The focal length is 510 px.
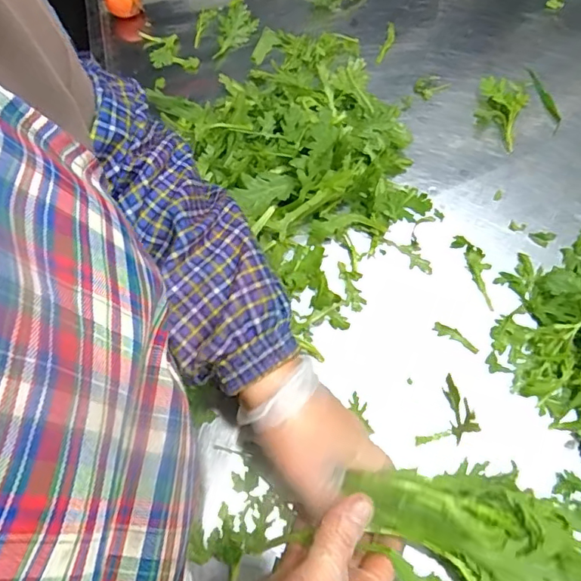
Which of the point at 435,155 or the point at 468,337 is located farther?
the point at 435,155

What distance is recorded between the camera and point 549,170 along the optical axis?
1.709ft

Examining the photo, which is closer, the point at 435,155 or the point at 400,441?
the point at 400,441

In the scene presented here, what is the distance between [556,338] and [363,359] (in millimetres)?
160

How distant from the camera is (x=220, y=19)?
24.32 inches

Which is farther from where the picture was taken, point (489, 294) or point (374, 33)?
point (374, 33)

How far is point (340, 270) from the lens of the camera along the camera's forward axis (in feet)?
1.59

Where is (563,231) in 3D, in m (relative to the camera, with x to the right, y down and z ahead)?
(0.259, -0.058, 0.494)

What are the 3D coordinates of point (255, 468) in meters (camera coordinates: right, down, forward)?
(-0.028, 0.140, 0.421)

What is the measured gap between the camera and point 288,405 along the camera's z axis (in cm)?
31.8

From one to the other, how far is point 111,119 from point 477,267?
345 millimetres

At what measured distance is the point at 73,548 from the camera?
17.1cm

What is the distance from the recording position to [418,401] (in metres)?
0.44

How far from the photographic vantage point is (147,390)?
0.25 meters

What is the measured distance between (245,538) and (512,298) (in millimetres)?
304

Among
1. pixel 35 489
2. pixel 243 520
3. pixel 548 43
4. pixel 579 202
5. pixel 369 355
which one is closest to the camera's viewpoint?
pixel 35 489

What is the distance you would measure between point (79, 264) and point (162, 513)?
0.12m

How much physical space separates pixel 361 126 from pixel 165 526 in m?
0.40

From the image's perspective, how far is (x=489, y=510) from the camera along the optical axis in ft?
1.20

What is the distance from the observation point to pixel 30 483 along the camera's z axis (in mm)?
157

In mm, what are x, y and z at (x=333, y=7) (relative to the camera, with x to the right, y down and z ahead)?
(55, -362, 625)

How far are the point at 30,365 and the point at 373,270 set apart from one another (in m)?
0.37

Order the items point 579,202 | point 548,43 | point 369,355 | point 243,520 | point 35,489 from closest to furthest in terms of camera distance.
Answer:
point 35,489
point 243,520
point 369,355
point 579,202
point 548,43
